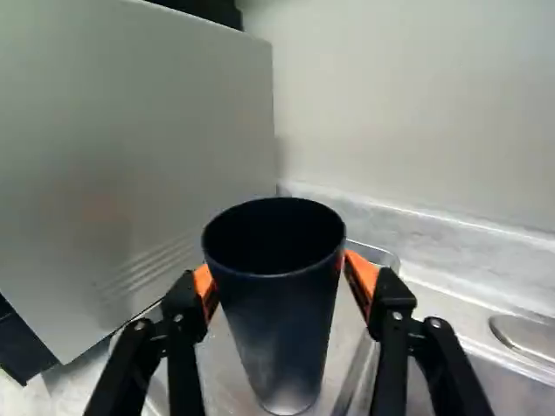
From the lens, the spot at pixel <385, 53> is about 0.292m away.
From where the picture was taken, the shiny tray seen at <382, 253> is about 0.330m away.
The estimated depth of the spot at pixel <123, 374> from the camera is 0.088m.
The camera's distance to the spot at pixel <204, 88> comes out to 0.243m.
